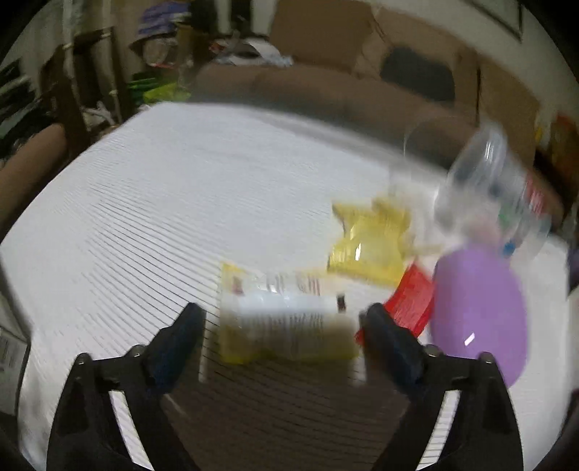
How far is the spot at pixel (x=409, y=353) from the spot at pixel (x=250, y=138)? Measure in cm. -> ~25.0 cm
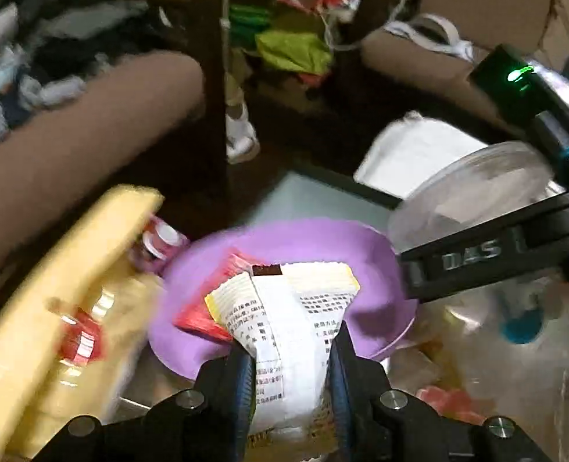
How far is the spot at pixel (x=110, y=287) from the spot at pixel (x=245, y=67)? Measure in cm. -> ~153.4 cm
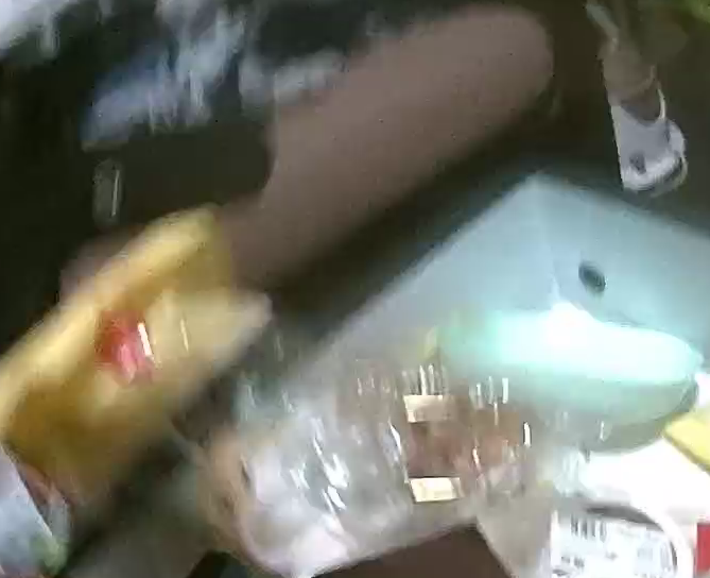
How far is the spot at pixel (x=378, y=124) from the spot at pixel (x=347, y=20)? Measure in cm. -> ~18.2 cm
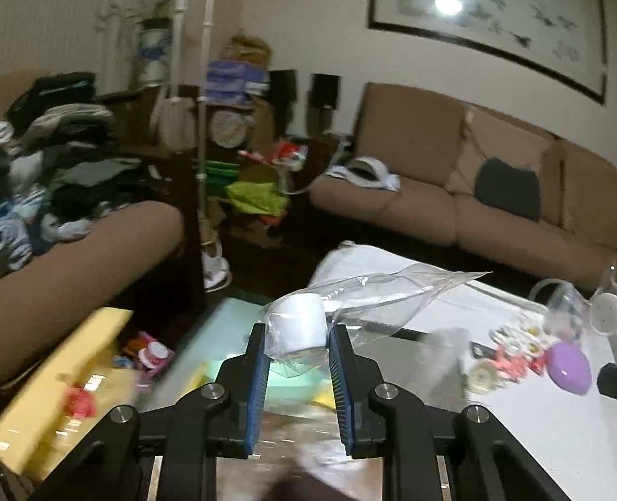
How far is the spot at pixel (x=268, y=494) from the spot at pixel (x=117, y=82)? Measure in cm. -> ~146.2 cm
